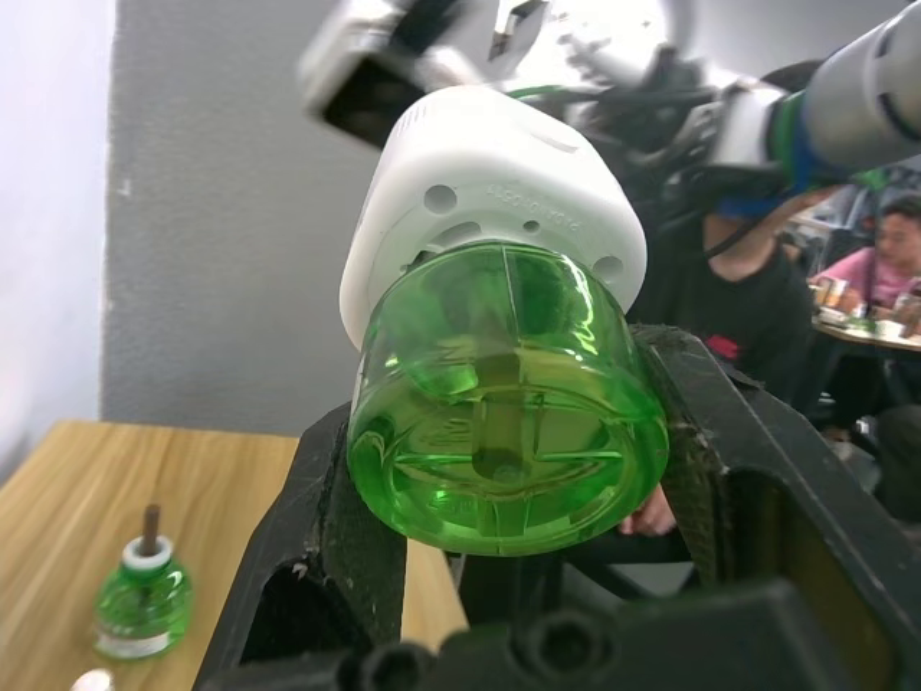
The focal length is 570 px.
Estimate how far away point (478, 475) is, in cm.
7.9
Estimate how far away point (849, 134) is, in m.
0.270
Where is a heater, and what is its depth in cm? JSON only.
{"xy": [490, 189], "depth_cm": 9.6}
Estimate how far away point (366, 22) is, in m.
0.194
